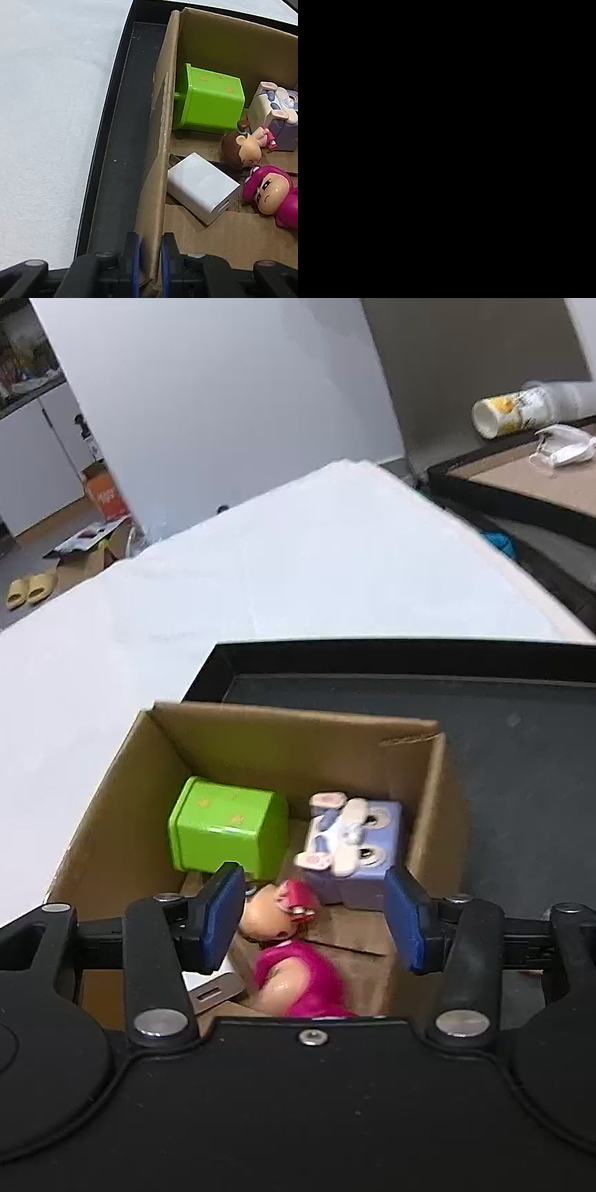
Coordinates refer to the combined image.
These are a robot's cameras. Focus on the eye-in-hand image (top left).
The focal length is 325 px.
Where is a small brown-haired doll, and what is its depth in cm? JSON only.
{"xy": [244, 147], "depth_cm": 23.0}
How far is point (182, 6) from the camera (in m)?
0.329
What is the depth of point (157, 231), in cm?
14.3
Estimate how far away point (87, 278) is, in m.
0.087
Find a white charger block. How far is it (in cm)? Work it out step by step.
Location: (202, 187)
Edges: (184, 206), (216, 167)
Apparent size = √((216 − 184)² + (206 − 167)²) = 50 px
True size ≈ 3.7 cm
Depth = focal length × true size / apparent size = 325 × 3.7 / 50 = 24.1 cm
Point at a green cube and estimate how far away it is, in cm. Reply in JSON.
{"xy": [209, 99], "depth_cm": 23.1}
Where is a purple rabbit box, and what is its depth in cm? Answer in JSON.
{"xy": [285, 110], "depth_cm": 24.4}
